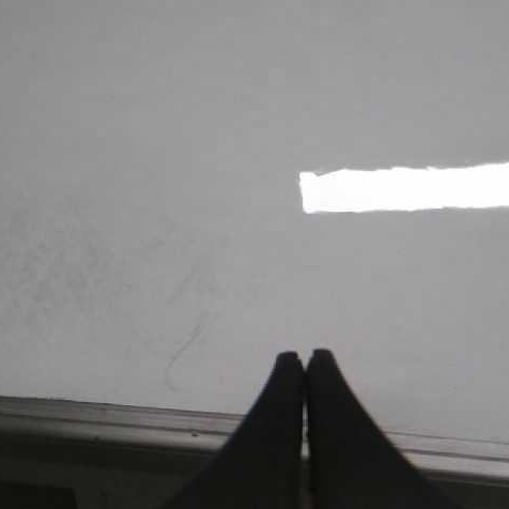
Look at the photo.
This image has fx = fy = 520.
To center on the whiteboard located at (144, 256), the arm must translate left.
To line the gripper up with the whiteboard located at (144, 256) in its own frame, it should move 98 mm to the left and 49 mm down.
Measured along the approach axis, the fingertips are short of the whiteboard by 204 mm.
